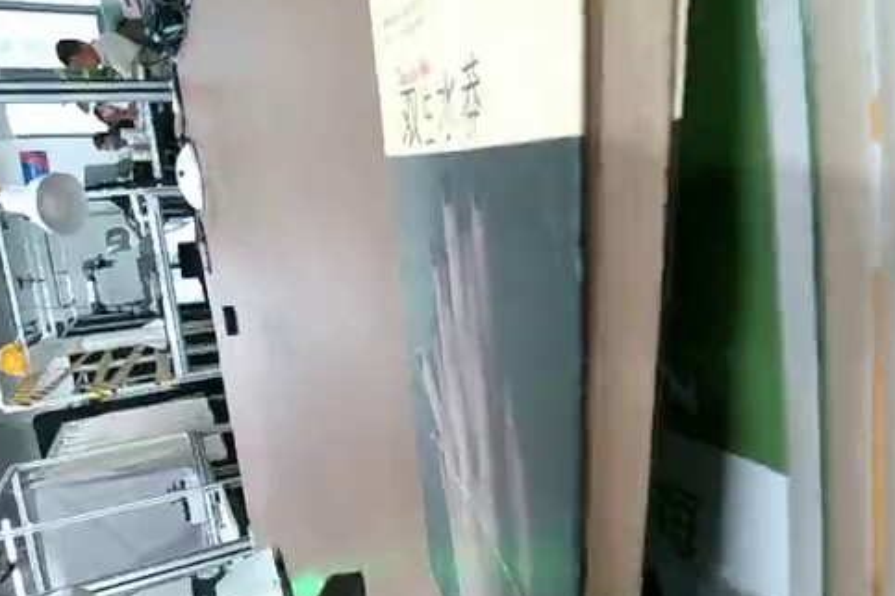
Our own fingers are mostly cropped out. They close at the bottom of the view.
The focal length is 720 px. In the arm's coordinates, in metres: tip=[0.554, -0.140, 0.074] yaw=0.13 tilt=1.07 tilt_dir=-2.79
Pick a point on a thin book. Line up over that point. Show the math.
Thin book: at (499, 361)
Where the gripper would land: (509, 590)
Gap right in the image ≈ -0.009 m
Gap up in the image ≈ 0.051 m
Image right, in the arm's axes = (cos(yaw), sin(yaw)) = (cos(0.13), sin(0.13)) = (0.992, 0.130)
Image up, in the arm's axes = (-sin(yaw), cos(yaw)) = (-0.130, 0.992)
Move = gap right * image right + gap up * image up = -0.009 * (0.992, 0.130) + 0.051 * (-0.130, 0.992) = (-0.016, 0.049) m
New position = tip + move = (0.554, -0.140) + (-0.016, 0.049) = (0.538, -0.091) m
Distance to move = sqrt((-0.016)^2 + 0.049^2) = 0.052 m
Lined up to begin with (within 0.02 m)? 0.052 >= 0.02, so no
